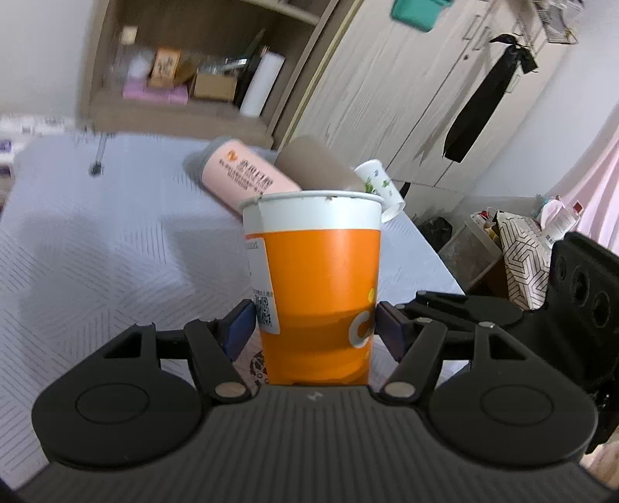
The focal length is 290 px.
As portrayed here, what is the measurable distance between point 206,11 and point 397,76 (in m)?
0.586

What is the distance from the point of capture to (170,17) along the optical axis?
567 millimetres

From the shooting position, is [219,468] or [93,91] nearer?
[219,468]

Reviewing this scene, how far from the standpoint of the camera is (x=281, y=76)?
674mm

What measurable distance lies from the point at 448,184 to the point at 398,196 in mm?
993

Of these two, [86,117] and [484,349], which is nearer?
[484,349]

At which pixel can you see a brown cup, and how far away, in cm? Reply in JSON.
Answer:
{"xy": [313, 163], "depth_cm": 34.3}

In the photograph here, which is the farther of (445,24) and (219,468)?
(445,24)

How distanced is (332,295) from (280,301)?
2.2 centimetres

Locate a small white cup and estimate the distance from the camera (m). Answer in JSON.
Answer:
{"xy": [381, 186], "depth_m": 0.424}

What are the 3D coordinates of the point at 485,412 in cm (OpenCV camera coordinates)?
(3.7, 3.8, 4.6)

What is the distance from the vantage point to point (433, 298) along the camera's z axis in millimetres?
199

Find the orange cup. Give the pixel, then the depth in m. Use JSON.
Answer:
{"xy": [317, 279], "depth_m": 0.115}

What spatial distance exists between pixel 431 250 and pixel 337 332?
0.402 m

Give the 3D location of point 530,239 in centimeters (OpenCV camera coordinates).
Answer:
(61.2, 0.3, 64.5)

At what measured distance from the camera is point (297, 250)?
114 mm

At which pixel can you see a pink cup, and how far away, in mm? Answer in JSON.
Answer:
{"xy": [244, 176], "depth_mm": 279}

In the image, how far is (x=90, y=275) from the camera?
179 mm

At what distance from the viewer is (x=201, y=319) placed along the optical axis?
0.209 metres

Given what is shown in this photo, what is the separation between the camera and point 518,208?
3.821ft

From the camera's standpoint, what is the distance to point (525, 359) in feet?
0.207

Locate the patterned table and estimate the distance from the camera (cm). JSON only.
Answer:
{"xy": [97, 252], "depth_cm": 19.6}
